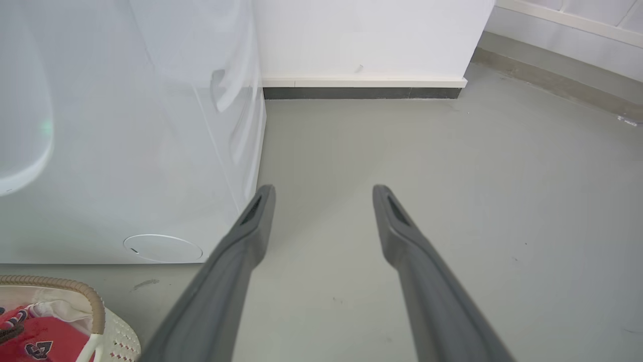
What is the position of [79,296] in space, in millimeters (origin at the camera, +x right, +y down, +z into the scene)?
(-317, 156, 310)

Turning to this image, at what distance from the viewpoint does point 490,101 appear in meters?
0.889

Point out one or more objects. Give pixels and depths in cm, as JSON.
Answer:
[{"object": "washing machine", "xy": [126, 151], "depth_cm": 24.3}, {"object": "basket", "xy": [75, 289], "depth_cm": 29.6}]

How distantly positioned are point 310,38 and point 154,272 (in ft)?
2.340

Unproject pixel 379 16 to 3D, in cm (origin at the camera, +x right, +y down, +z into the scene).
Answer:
(16.8, -46.0, 69.9)

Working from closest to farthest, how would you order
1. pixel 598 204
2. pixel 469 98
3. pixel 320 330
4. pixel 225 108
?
pixel 225 108, pixel 320 330, pixel 598 204, pixel 469 98

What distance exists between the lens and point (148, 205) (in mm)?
312

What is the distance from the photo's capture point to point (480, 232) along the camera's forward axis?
529mm

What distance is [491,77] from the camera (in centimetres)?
101.5

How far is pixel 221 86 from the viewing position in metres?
0.348

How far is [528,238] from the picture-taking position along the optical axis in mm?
517

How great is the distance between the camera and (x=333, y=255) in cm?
49.9

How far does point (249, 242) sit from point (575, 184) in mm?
876

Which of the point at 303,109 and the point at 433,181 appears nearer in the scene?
the point at 433,181

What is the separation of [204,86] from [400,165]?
1.716ft

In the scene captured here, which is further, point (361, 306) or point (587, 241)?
point (587, 241)

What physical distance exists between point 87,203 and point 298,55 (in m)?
0.666

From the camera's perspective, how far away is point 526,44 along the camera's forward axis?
1.142 meters
